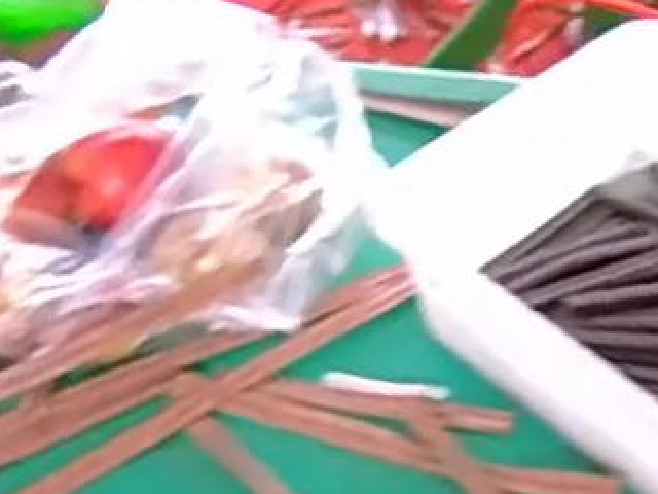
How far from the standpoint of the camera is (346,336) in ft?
1.984

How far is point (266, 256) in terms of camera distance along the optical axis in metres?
0.596

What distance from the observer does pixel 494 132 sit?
59.6 centimetres

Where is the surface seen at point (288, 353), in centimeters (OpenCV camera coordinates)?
(-1.7, 4.7, 59.2)

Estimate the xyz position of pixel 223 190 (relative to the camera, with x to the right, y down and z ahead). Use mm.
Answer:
(-49, -26, 625)

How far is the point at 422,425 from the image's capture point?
0.564 meters

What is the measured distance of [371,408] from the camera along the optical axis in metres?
0.575

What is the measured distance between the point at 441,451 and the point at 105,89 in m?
0.232

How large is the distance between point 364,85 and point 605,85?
0.115 meters

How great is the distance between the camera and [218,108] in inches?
25.19

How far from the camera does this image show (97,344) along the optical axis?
1.920 ft

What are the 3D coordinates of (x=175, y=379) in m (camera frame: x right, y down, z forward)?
(-0.066, 0.058, 0.586)

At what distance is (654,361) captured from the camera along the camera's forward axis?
579 mm

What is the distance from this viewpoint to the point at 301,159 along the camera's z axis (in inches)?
25.10

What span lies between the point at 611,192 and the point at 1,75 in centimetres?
31.0
